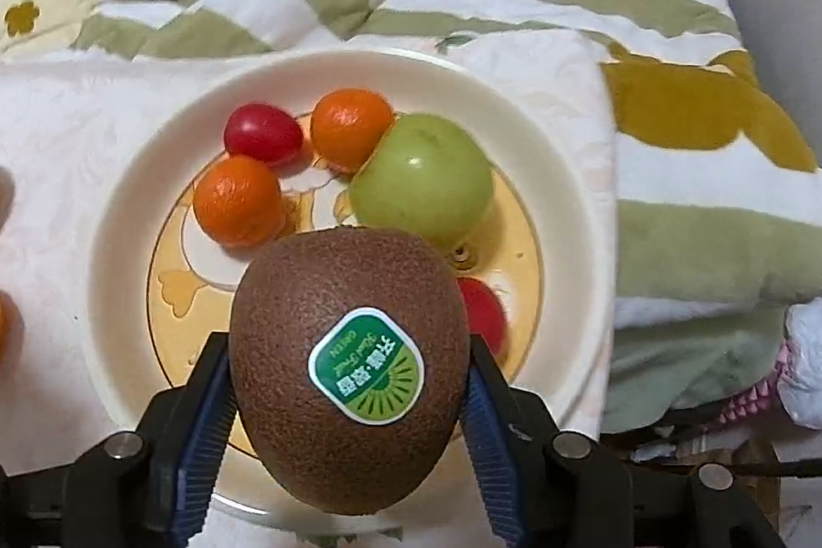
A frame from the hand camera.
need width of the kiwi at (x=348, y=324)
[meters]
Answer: 0.047 m
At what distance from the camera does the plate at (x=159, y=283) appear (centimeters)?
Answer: 20.7 cm
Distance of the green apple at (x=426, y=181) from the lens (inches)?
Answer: 6.6 in
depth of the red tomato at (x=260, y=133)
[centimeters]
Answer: 21.5 cm
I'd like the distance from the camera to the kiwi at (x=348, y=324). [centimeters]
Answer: 9.2 cm
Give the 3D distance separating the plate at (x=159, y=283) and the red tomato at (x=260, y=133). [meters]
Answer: 0.077 m
